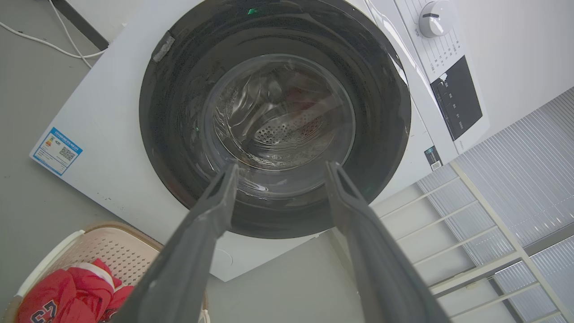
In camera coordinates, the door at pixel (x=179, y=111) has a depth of 0.398 m.
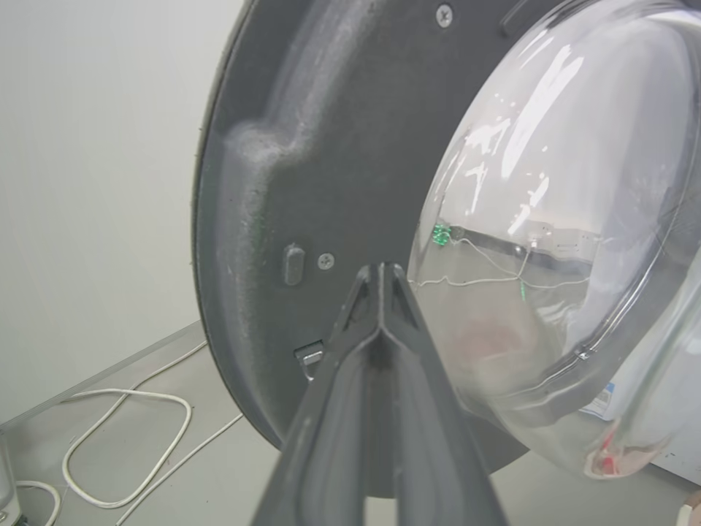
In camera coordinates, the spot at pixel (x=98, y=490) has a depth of 0.635 m.
